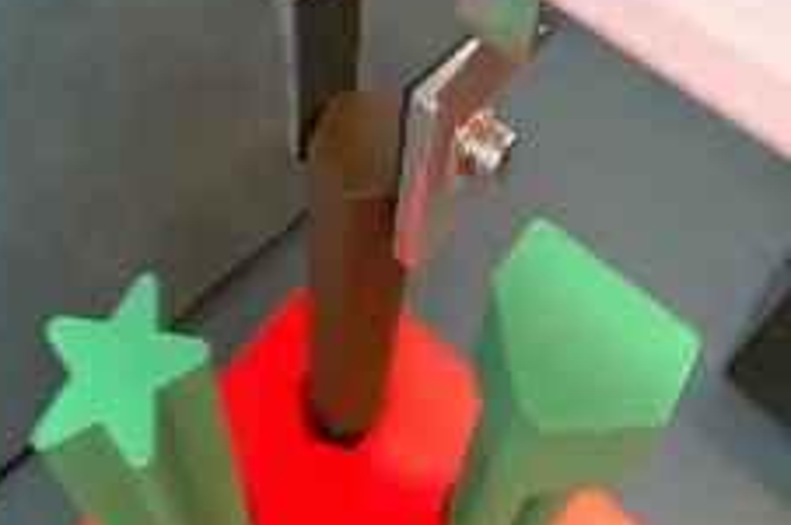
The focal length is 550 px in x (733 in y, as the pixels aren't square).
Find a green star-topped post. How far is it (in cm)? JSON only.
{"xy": [134, 435], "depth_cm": 10.5}
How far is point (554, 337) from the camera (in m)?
0.115
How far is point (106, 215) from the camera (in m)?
0.272
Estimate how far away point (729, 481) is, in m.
0.261
